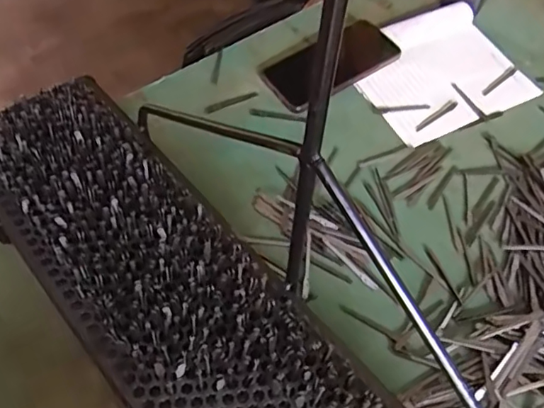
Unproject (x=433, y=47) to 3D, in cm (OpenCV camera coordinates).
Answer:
(20.4, -19.8, 67.5)

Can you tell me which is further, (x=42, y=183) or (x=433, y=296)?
(x=433, y=296)

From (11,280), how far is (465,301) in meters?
0.41

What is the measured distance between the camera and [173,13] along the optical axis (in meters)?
1.62

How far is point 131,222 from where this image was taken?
425mm

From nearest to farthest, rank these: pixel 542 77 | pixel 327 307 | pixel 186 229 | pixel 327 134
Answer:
pixel 186 229 < pixel 327 307 < pixel 327 134 < pixel 542 77

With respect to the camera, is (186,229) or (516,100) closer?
(186,229)

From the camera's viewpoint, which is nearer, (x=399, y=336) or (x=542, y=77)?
(x=399, y=336)

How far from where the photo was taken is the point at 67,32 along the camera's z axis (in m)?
1.59

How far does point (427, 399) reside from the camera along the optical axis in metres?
0.43

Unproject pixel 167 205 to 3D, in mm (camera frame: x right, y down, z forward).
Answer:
(-85, 1, 434)

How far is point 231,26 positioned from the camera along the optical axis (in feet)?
2.20

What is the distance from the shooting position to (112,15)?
62.52 inches

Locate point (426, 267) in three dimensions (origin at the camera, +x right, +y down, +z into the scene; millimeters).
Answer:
(146, 60, 506)

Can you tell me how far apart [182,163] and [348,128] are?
196 mm

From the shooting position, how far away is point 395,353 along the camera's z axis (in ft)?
1.50

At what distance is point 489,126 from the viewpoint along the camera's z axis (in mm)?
613

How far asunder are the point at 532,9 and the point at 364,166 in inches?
14.96

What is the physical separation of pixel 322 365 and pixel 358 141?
290 mm

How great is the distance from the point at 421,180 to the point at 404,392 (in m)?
0.22

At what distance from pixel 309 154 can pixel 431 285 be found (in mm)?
266

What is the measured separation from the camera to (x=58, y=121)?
483 mm

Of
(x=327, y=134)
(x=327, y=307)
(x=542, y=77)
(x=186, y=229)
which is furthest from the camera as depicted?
(x=542, y=77)
